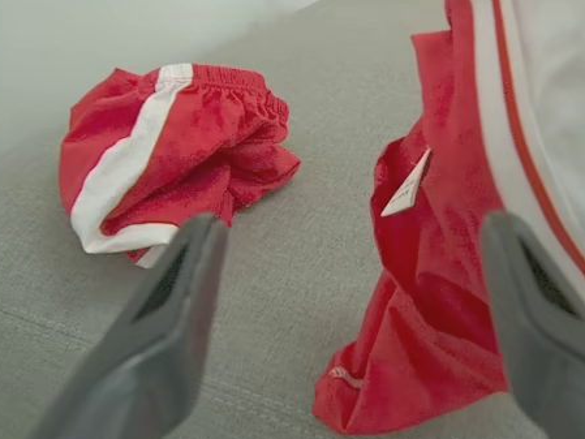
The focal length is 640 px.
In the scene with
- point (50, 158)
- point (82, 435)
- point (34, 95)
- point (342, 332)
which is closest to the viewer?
point (82, 435)

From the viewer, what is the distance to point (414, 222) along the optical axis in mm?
230

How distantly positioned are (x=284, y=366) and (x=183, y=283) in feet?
0.94

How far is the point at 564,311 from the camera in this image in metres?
0.08

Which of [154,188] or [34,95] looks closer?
[154,188]

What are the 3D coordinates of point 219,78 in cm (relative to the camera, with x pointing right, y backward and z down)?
(-4.7, -42.1, -9.4)

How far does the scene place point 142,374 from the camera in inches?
3.10

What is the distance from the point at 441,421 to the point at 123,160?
233 mm

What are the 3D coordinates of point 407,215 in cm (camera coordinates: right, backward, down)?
(4.3, -23.3, -0.2)

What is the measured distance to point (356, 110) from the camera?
1.947 ft

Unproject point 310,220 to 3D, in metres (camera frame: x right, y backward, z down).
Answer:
(0.014, -0.448, 0.000)

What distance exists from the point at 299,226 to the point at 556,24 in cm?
28.4

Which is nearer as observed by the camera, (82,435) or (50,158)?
(82,435)

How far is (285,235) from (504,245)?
34.2 centimetres

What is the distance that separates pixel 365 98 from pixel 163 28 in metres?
0.42

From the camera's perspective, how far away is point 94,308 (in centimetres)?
39.8

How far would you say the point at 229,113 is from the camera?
414 mm

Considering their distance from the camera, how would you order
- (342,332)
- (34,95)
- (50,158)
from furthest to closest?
1. (34,95)
2. (50,158)
3. (342,332)

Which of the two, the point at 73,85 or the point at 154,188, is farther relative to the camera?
the point at 73,85

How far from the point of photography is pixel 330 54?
735mm

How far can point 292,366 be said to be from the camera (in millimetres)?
365

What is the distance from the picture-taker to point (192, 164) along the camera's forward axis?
395 mm

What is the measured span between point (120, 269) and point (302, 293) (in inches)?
4.68
